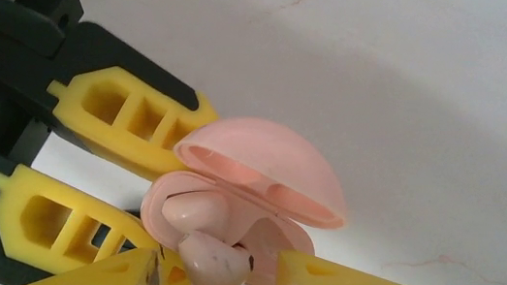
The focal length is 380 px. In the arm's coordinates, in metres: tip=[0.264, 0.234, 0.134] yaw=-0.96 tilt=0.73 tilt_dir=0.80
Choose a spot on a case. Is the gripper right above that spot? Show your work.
Case: at (268, 174)
Spot straight below the gripper: (217, 267)
Offset right in the image ~ 0.013 m
Offset up in the image ~ 0.022 m
Image right, in the arm's axes = (cos(yaw), sin(yaw)) = (cos(-0.96), sin(-0.96)) = (0.574, -0.819)
Image up, in the arm's axes = (-sin(yaw), cos(yaw)) = (0.819, 0.574)
Move = offset right * image right + offset up * image up = 0.013 * (0.574, -0.819) + 0.022 * (0.819, 0.574) = (0.025, 0.002) m
New position = tip + move = (0.264, 0.234) + (0.025, 0.002) = (0.289, 0.236) m
Length of the move = sqrt(0.025**2 + 0.002**2) = 0.025 m
Lined up (within 0.02 m)? 0.025 >= 0.02, so no
